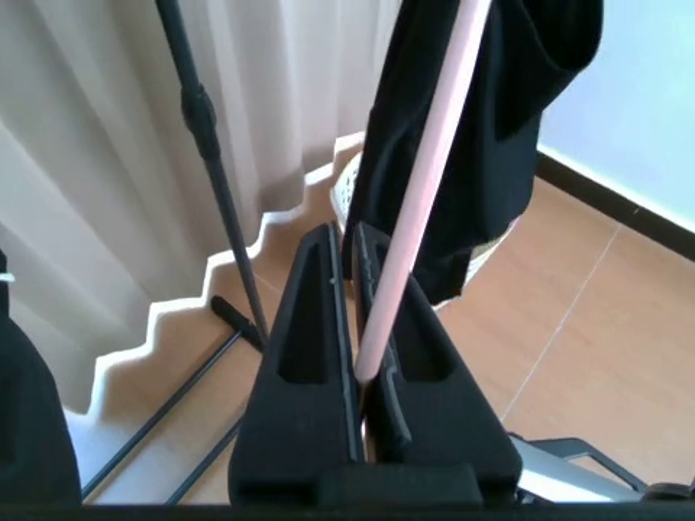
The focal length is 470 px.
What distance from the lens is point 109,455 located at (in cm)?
100.9

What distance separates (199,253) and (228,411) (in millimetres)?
380

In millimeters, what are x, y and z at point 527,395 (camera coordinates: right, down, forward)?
(419, 317, 1141)

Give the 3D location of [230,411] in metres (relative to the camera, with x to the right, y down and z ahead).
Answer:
(-0.272, 0.350, 1.074)

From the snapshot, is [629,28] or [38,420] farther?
[629,28]

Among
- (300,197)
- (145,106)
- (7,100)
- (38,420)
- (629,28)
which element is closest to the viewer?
(38,420)

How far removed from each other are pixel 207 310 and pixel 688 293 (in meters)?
1.256

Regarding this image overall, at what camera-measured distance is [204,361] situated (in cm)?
113.0

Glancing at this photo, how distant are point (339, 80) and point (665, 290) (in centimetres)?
101.0

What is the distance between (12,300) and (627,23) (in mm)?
1314

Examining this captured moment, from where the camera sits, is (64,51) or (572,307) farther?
(572,307)

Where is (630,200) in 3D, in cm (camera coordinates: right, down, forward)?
(77.0, -16.5, 135.3)

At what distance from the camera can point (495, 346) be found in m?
1.204

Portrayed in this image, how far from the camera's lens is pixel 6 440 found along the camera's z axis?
32.0 cm

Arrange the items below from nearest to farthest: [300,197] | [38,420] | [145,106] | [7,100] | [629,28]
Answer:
[38,420] < [7,100] < [145,106] < [629,28] < [300,197]

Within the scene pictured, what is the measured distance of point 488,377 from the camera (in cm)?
116.1

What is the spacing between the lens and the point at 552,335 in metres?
1.227

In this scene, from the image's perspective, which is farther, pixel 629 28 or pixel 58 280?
pixel 629 28

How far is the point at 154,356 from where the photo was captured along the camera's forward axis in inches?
44.44

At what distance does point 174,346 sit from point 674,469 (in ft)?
3.821

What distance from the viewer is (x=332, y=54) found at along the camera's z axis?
105.5 cm

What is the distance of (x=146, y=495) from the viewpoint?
3.205 ft

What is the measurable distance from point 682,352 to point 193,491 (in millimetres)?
1204
